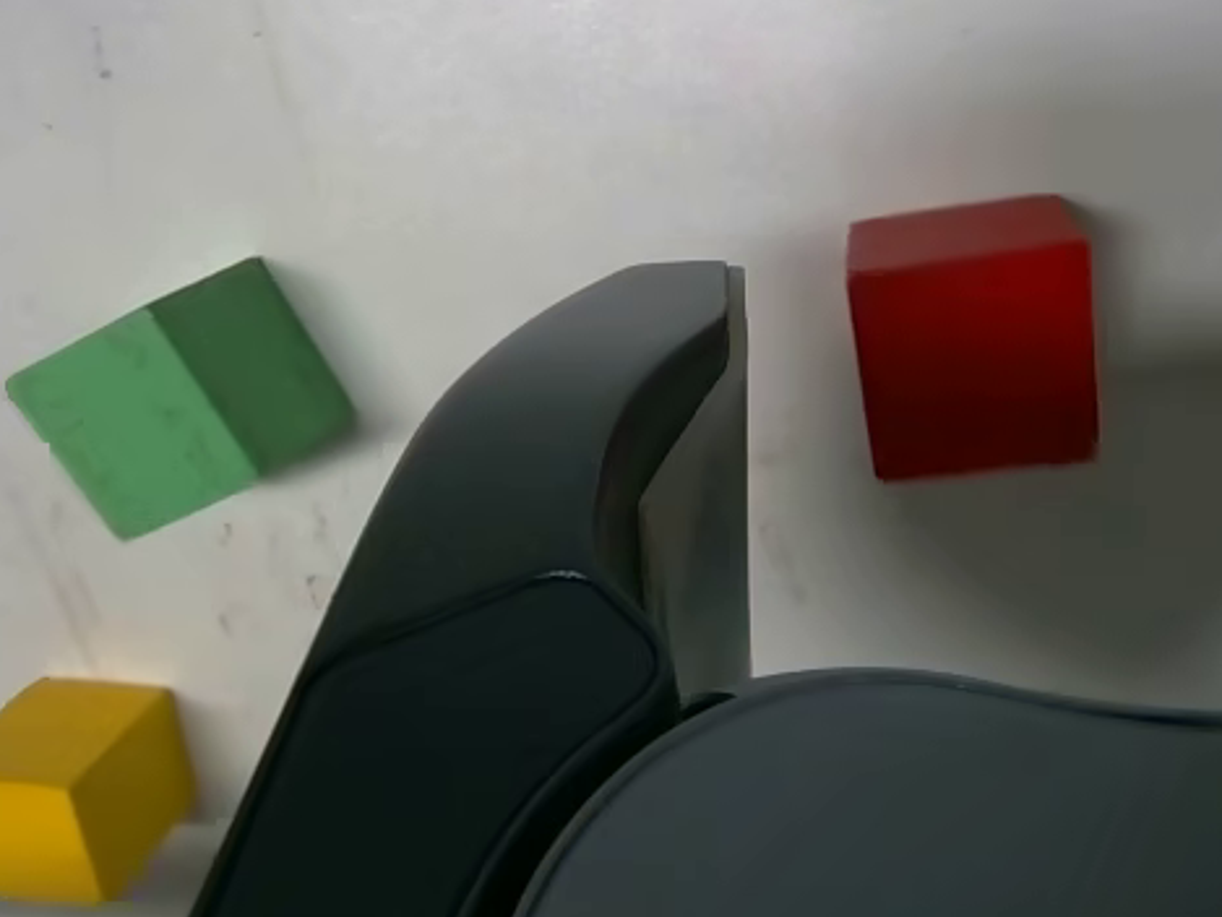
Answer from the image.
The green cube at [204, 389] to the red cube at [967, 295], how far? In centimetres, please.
About 15.2 cm
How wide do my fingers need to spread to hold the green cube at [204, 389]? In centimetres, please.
About 5.7 cm
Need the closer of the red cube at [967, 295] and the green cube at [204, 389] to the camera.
The red cube
